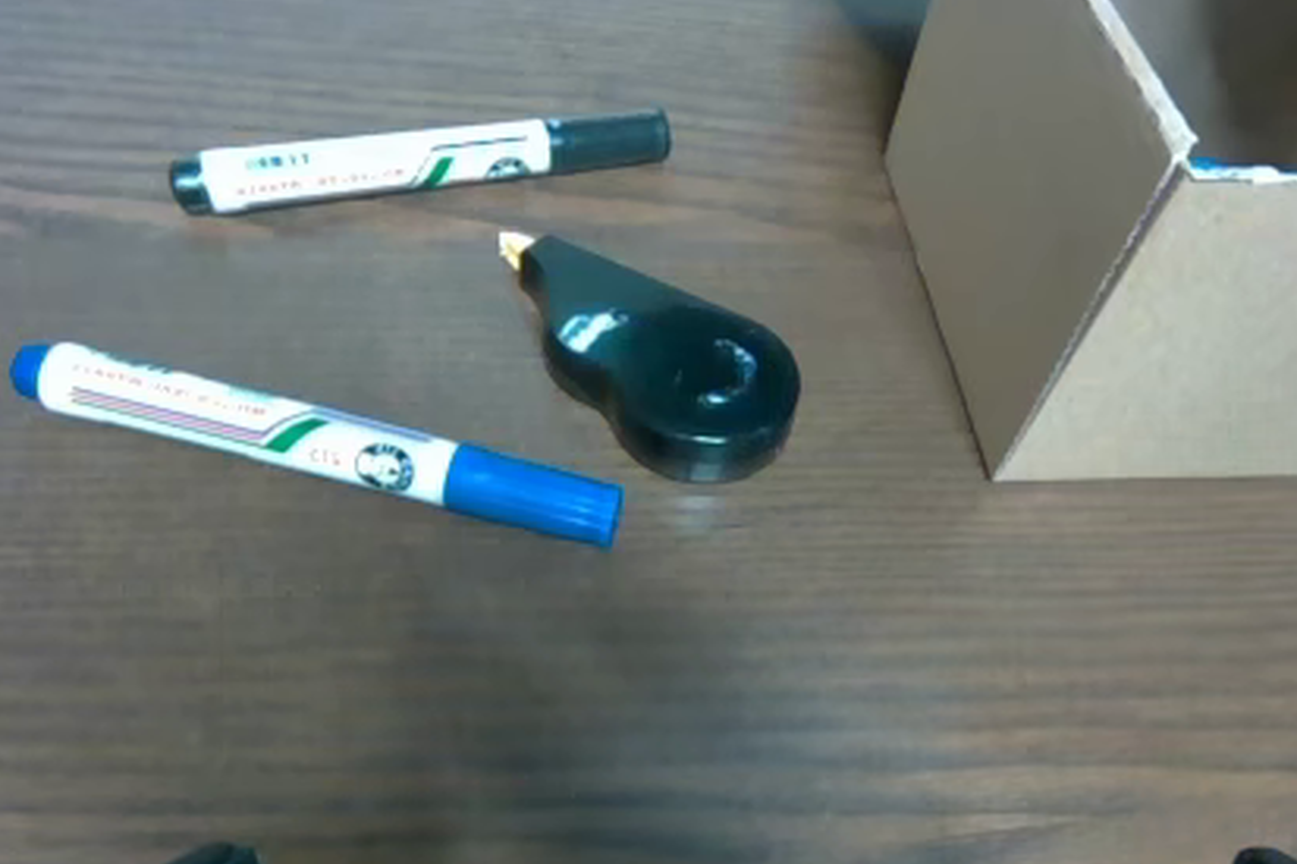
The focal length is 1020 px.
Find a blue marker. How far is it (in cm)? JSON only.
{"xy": [321, 444], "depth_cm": 22.6}
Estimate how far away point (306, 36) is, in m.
0.33
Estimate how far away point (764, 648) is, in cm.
23.1
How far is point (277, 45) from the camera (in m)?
0.32
